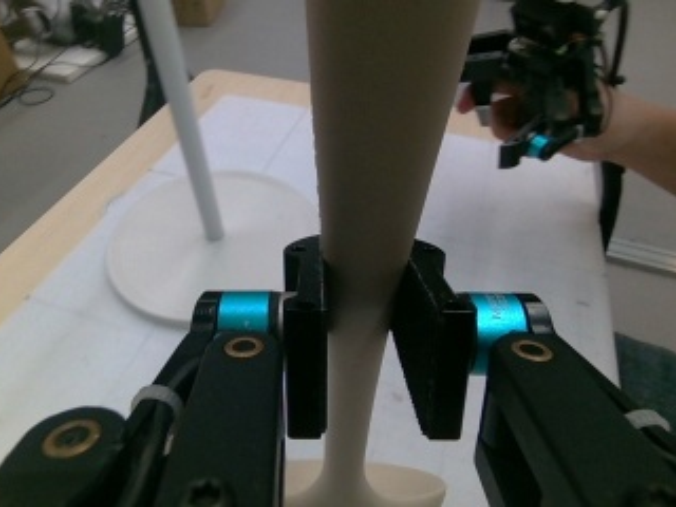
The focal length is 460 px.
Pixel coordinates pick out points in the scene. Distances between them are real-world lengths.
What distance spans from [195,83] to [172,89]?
43.3cm

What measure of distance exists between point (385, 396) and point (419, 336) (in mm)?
287

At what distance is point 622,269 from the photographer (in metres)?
1.304

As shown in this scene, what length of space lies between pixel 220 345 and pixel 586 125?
0.330 meters

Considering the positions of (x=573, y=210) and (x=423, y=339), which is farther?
(x=573, y=210)

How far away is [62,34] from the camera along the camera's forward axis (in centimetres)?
196.9

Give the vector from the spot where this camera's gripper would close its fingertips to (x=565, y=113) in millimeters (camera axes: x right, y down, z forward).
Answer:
(150, -102, 206)

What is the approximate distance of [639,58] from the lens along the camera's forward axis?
2.066 m

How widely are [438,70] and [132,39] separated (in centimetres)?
252.8

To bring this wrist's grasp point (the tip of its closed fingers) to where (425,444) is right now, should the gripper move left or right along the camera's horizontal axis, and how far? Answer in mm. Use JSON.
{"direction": "right", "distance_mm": 58}

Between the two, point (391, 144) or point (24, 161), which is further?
point (24, 161)

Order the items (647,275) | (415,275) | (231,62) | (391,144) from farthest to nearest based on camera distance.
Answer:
(231,62) → (647,275) → (415,275) → (391,144)

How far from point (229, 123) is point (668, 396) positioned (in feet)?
1.876

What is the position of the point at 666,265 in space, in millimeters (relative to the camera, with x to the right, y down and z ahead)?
(901, 32, 1301)

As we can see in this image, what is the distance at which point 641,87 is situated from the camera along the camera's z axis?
188.2cm

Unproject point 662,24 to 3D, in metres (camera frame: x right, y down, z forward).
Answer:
(1.604, -1.137, 2.339)

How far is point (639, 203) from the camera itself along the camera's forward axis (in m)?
1.480

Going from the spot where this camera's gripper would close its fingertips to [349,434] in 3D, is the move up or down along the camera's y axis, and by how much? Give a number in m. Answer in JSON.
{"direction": "down", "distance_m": 0.058}

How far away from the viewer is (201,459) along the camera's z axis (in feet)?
0.158

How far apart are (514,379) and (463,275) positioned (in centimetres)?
38.7

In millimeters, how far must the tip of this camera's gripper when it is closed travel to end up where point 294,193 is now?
389

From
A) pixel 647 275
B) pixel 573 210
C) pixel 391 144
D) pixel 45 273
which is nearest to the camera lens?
pixel 391 144

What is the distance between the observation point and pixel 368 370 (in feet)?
0.407

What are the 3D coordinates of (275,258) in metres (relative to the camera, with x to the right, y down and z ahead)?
(-0.059, 0.005, 0.430)

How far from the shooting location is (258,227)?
1.499ft

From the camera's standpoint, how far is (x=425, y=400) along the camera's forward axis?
0.268 ft

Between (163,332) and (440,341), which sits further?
(163,332)
